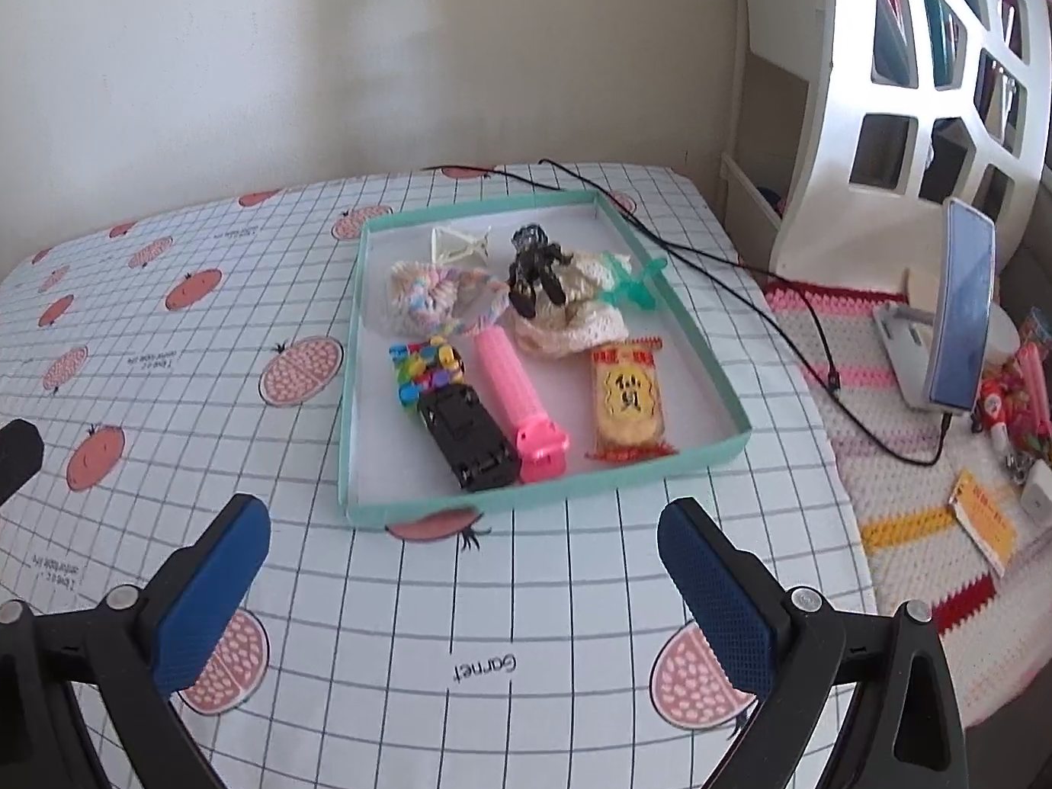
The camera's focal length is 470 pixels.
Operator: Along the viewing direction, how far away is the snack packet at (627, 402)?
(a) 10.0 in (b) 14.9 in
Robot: (a) 10.0 in
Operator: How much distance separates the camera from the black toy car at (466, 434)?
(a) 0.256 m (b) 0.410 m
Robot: (a) 0.256 m
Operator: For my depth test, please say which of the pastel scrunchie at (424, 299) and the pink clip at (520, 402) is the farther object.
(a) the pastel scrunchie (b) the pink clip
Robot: (a) the pastel scrunchie
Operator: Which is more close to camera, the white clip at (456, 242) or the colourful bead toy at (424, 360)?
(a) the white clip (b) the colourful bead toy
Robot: (b) the colourful bead toy
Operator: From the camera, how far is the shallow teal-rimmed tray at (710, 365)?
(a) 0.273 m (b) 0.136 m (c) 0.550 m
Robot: (a) 0.273 m
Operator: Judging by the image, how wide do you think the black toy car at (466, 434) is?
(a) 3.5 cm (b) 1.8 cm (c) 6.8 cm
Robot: (a) 3.5 cm
